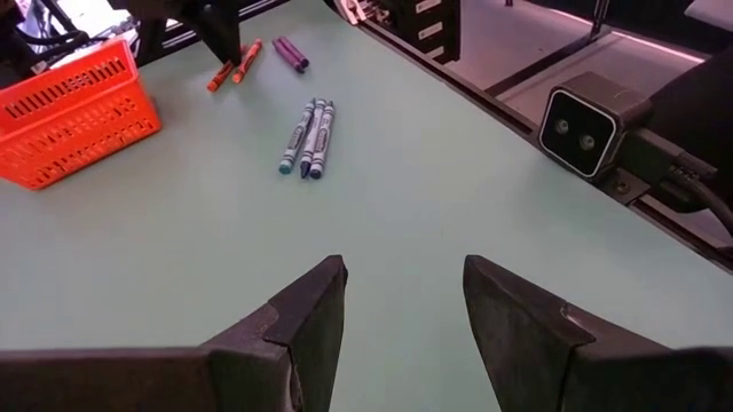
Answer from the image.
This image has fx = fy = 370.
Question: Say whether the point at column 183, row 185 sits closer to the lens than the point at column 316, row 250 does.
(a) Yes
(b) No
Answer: (b) No

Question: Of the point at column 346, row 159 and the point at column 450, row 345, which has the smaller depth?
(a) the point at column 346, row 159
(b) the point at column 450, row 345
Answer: (b) the point at column 450, row 345

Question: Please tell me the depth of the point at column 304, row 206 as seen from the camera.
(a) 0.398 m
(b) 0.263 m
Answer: (b) 0.263 m

